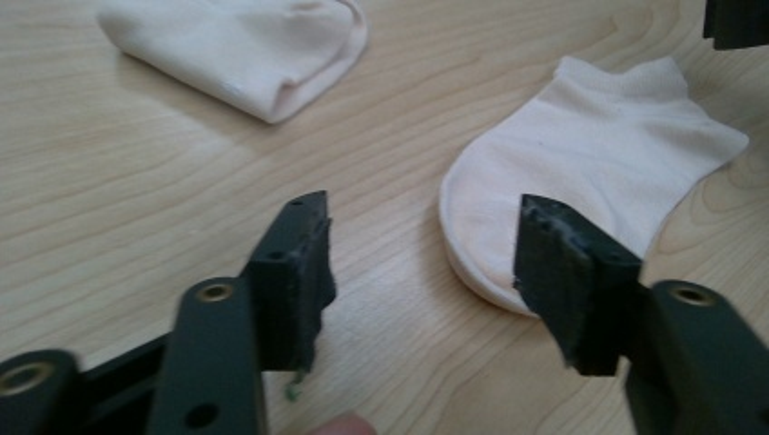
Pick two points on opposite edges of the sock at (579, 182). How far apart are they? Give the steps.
Physical size ≈ 8.3 cm
Opposite edges: (514, 114), (644, 251)
Apparent size = √((644 − 514)² + (251 − 114)²) = 189 px
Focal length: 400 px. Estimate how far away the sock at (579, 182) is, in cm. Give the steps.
Depth = focal length × physical size / apparent size = 400 × 8.3 / 189 = 17.6 cm
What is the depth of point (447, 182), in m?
0.151
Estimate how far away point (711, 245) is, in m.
0.167
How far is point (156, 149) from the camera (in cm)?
14.2
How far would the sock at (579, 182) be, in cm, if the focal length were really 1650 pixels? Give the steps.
Depth = focal length × physical size / apparent size = 1650 × 8.3 / 189 = 72.5 cm
